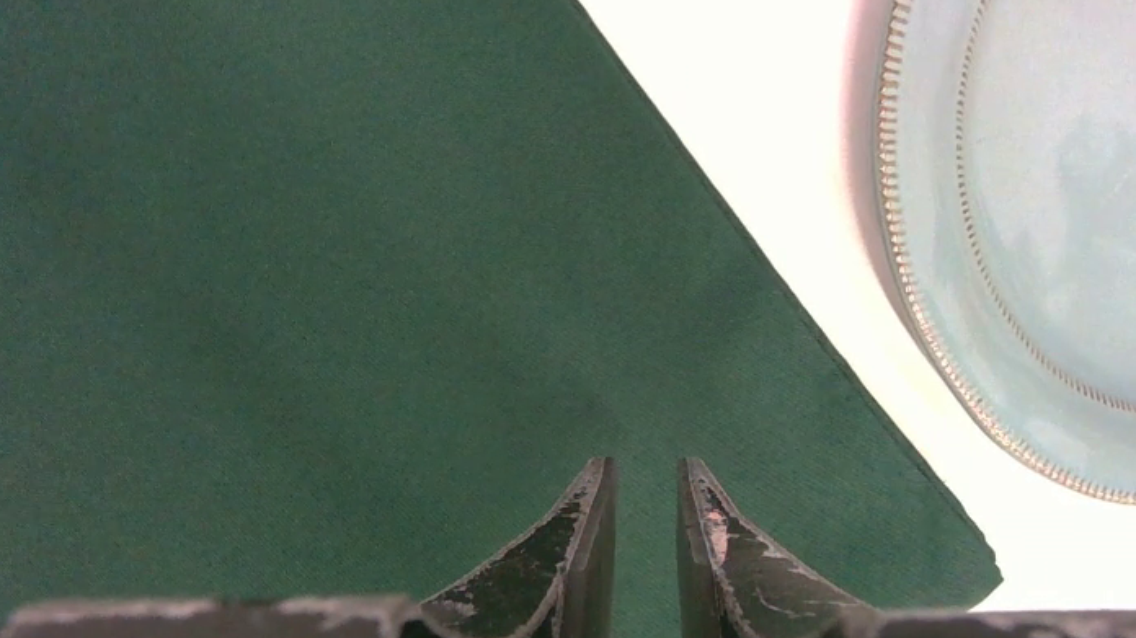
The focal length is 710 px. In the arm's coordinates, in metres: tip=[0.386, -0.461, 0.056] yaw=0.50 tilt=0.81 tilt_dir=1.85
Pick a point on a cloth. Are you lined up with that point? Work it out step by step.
Cloth: at (361, 273)
Where the gripper would land if lowered vertically: (620, 443)
Error right in the picture ≈ -0.059 m
Error up in the picture ≈ 0.042 m
Picture right, in the arm's axes = (cos(yaw), sin(yaw)) = (cos(0.50), sin(0.50)) = (0.878, 0.479)
Picture up, in the arm's axes = (-sin(yaw), cos(yaw)) = (-0.479, 0.878)
Move = error right · picture right + error up · picture up = -0.059 · (0.878, 0.479) + 0.042 · (-0.479, 0.878) = (-0.072, 0.009) m
Goal = tip + move = (0.386, -0.461) + (-0.072, 0.009) = (0.314, -0.452) m
Distance to move = √((-0.072)² + 0.009²) = 0.073 m
Lined up (within 0.02 m)? 0.073 ≥ 0.02, so no
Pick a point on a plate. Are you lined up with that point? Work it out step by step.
Plate: at (1107, 118)
Where the gripper would land if lowered vertically: (620, 443)
Error right in the picture ≈ 0.137 m
Error up in the picture ≈ 0.086 m
Picture right, in the arm's axes = (cos(yaw), sin(yaw)) = (cos(0.50), sin(0.50)) = (0.878, 0.479)
Picture up, in the arm's axes = (-sin(yaw), cos(yaw)) = (-0.479, 0.878)
Move = error right · picture right + error up · picture up = 0.137 · (0.878, 0.479) + 0.086 · (-0.479, 0.878) = (0.079, 0.141) m
Goal = tip + move = (0.386, -0.461) + (0.079, 0.141) = (0.465, -0.320) m
Distance to move = √(0.079² + 0.141²) = 0.162 m
Lined up (within 0.02 m)? 0.162 ≥ 0.02, so no
